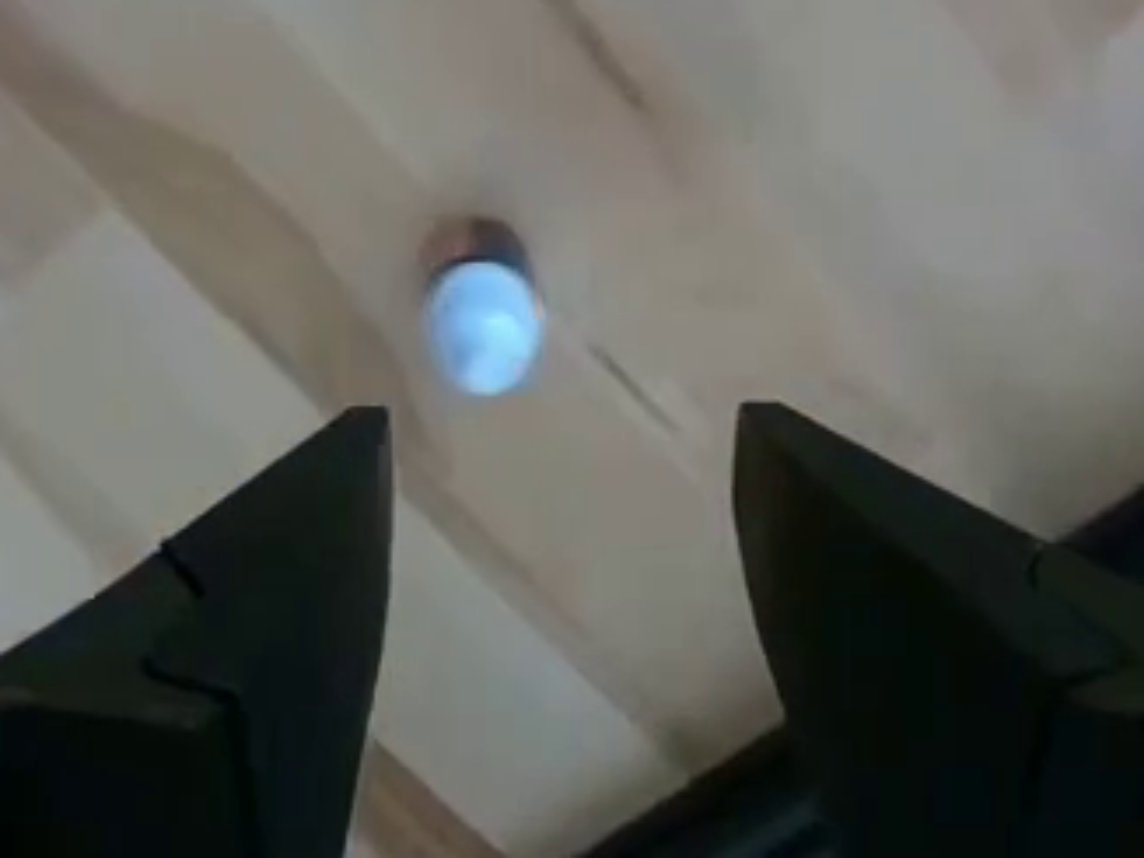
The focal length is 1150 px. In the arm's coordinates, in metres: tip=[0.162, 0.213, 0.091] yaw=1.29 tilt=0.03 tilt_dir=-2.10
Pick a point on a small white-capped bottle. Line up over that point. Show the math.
Small white-capped bottle: at (481, 323)
Spot straight below the gripper: (558, 178)
Offset right in the picture ~ -0.013 m
Offset up in the picture ~ -0.013 m
Picture right, in the arm's axes = (cos(yaw), sin(yaw)) = (cos(1.29), sin(1.29)) = (0.277, 0.961)
Picture up, in the arm's axes = (-sin(yaw), cos(yaw)) = (-0.961, 0.277)
Move = offset right * picture right + offset up * picture up = -0.013 * (0.277, 0.961) + (-0.013) * (-0.961, 0.277) = (0.009, -0.016) m
New position = tip + move = (0.162, 0.213) + (0.009, -0.016) = (0.171, 0.197) m
Length of the move = sqrt(0.009**2 + (-0.016)**2) = 0.018 m
Lined up to begin with (within 0.02 m)? 0.018 < 0.02, so yes
